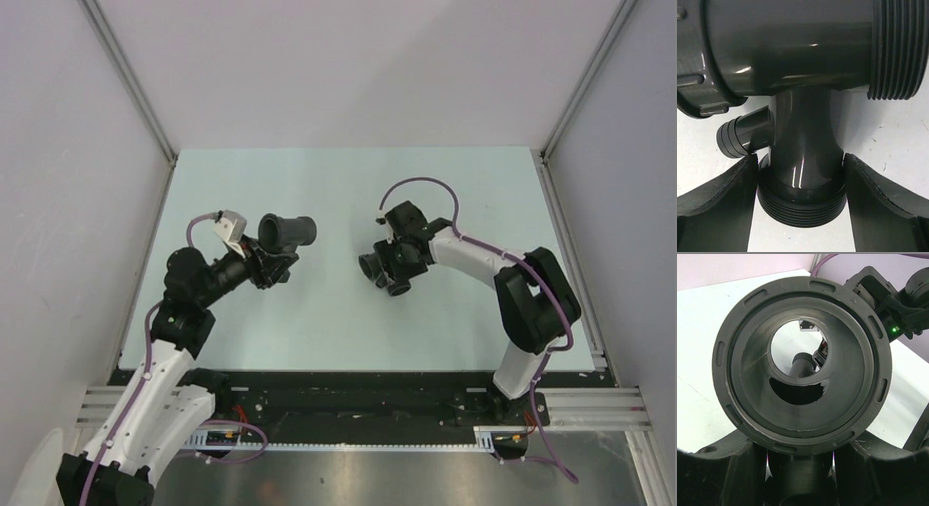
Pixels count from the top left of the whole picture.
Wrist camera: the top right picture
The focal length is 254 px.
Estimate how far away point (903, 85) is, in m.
0.096
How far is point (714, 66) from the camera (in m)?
0.096
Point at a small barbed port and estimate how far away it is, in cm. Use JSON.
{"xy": [740, 134], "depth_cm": 13.5}
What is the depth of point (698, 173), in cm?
21.6
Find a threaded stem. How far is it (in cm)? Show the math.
Position in the image: (801, 196)
Edge pixels: (762, 160), (843, 156)
Size in pixels = √((843 - 762)² + (160 - 156)²) = 81 px
Actual size ≈ 4.5 cm
Distance from the camera = focal length × actual size / size in pixels = 254 × 4.5 / 81 = 14.1 cm
